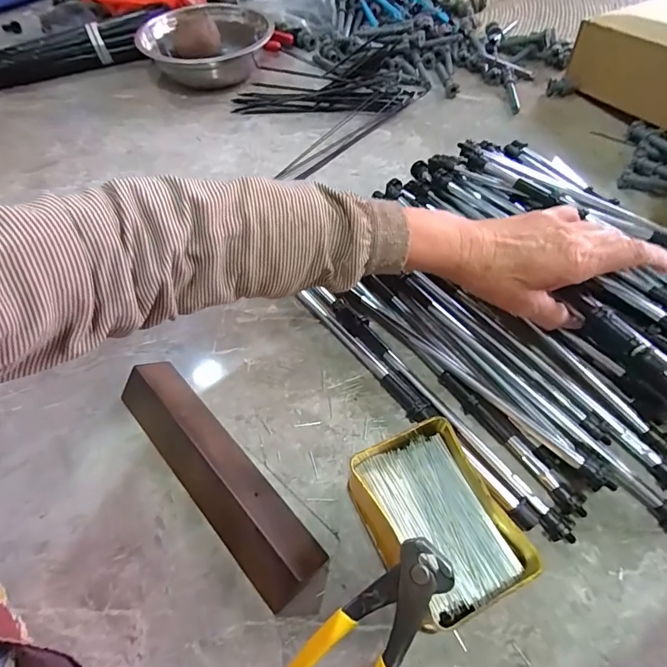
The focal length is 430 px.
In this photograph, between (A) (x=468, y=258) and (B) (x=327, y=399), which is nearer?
(A) (x=468, y=258)

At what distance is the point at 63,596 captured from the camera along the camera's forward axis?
29.6cm

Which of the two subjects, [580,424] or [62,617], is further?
[580,424]

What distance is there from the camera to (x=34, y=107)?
0.659 m

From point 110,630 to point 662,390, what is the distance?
0.408m

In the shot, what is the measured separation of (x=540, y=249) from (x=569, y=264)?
0.023 m

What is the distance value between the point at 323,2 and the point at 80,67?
16.19 inches

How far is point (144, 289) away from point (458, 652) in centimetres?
30.0

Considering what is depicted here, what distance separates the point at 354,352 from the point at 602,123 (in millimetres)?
487

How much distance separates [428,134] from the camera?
23.27 inches

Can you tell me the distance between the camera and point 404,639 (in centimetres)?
23.1

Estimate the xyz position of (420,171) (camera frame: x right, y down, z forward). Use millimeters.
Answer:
(100, -186, 493)

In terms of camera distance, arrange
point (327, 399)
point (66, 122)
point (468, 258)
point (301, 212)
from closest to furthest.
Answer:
point (301, 212), point (468, 258), point (327, 399), point (66, 122)

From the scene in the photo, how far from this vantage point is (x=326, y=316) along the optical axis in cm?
41.1

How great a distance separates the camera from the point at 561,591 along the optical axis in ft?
0.949

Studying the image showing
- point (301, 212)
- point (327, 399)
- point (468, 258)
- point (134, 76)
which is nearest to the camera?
point (301, 212)

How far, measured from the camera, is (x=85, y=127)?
615mm

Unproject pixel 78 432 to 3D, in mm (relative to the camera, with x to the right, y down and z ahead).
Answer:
(-216, 83, 363)

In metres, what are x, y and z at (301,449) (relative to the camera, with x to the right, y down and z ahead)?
(-0.026, 0.095, 0.350)

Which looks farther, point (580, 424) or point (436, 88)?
point (436, 88)

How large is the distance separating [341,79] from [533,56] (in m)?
0.311

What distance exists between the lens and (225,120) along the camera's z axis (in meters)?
0.622

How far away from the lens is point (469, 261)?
320 mm
